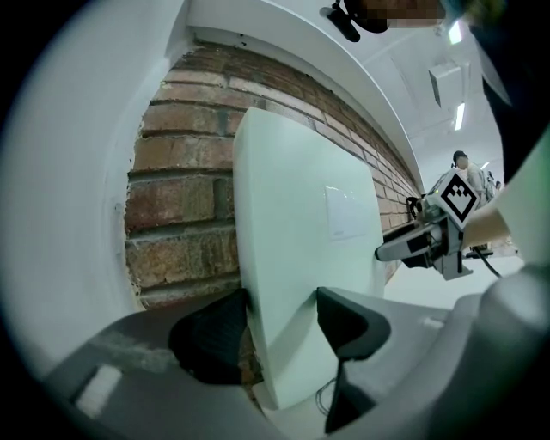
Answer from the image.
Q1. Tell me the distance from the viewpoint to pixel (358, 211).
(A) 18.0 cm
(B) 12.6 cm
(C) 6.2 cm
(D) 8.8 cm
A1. (B) 12.6 cm

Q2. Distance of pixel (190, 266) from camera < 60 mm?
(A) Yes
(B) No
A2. (B) No

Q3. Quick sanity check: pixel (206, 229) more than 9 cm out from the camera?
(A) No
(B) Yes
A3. (B) Yes

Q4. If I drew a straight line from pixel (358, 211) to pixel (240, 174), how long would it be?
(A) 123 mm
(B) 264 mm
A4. (A) 123 mm

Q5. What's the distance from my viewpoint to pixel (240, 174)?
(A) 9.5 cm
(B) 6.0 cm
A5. (A) 9.5 cm

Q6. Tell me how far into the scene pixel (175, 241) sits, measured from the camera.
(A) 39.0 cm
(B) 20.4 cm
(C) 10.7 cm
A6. (C) 10.7 cm

